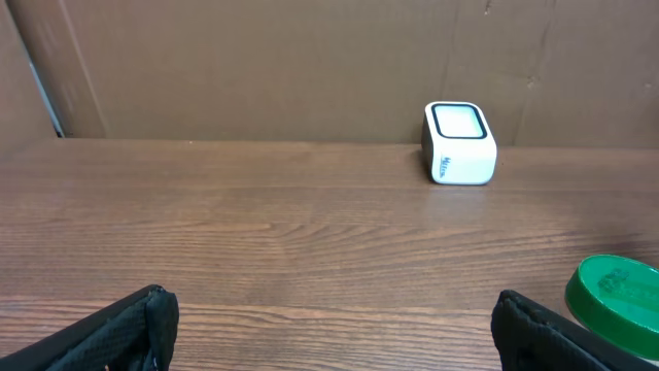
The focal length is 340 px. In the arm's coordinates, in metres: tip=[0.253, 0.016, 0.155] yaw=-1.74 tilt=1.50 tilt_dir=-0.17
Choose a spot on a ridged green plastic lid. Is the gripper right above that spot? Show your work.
Ridged green plastic lid: at (612, 290)
Spot straight below the gripper: below the image
Offset right in the image ≈ 0.184 m
Offset up in the image ≈ 0.087 m
Image right, in the arm's axes = (cos(yaw), sin(yaw)) = (cos(-1.74), sin(-1.74)) = (-0.168, -0.986)
Image up, in the arm's axes = (-sin(yaw), cos(yaw)) = (0.986, -0.168)
Move = offset right × image right + offset up × image up = 0.184 × (-0.168, -0.986) + 0.087 × (0.986, -0.168) = (0.055, -0.196) m
New position = tip + move = (0.253, 0.016) + (0.055, -0.196) = (0.308, -0.180) m
Distance to move = √(0.055² + (-0.196)²) = 0.204 m
Lined up (within 0.02 m)? 0.204 ≥ 0.02, so no
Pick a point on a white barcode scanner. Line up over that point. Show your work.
White barcode scanner: at (458, 144)
Spot straight below the gripper: below the image
Offset right in the image ≈ 0.182 m
Offset up in the image ≈ 0.374 m
Image right, in the arm's axes = (cos(yaw), sin(yaw)) = (cos(-1.74), sin(-1.74)) = (-0.168, -0.986)
Image up, in the arm's axes = (-sin(yaw), cos(yaw)) = (0.986, -0.168)
Move = offset right × image right + offset up × image up = 0.182 × (-0.168, -0.986) + 0.374 × (0.986, -0.168) = (0.338, -0.242) m
New position = tip + move = (0.253, 0.016) + (0.338, -0.242) = (0.591, -0.226) m
Distance to move = √(0.338² + (-0.242)²) = 0.416 m
Lined up already (within 0.02 m)? 0.416 ≥ 0.02, so no
